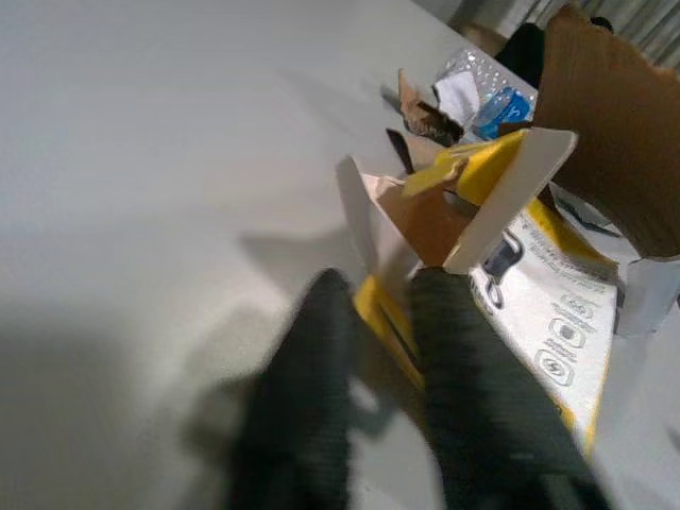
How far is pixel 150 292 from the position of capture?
0.400ft

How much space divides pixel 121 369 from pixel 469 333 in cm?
8.3

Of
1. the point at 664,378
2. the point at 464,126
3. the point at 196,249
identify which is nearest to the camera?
the point at 196,249

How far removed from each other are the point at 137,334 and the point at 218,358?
0.022 m

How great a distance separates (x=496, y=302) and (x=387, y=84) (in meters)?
0.286

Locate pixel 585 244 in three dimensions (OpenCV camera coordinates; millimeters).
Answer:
(119, -6, 209)

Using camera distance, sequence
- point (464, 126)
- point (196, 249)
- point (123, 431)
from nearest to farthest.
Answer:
1. point (123, 431)
2. point (196, 249)
3. point (464, 126)

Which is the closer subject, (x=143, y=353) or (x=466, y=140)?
(x=143, y=353)

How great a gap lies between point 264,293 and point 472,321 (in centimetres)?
8.2

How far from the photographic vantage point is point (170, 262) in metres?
0.133

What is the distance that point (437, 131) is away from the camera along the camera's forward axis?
0.325m

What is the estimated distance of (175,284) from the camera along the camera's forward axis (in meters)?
0.128

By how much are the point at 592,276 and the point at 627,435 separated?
0.219ft

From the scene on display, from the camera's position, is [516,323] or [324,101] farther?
[324,101]

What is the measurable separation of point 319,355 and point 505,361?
30 mm

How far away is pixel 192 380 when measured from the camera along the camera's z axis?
110mm

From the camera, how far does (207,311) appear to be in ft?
0.416

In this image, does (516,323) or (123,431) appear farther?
(516,323)

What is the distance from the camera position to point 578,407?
0.125 meters

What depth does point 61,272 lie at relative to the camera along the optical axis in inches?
4.47

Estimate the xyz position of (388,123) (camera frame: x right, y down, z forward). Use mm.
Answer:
(32, -96, 309)

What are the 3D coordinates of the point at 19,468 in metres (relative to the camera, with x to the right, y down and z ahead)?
(-0.063, 0.041, 0.082)

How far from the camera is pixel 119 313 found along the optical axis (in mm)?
113
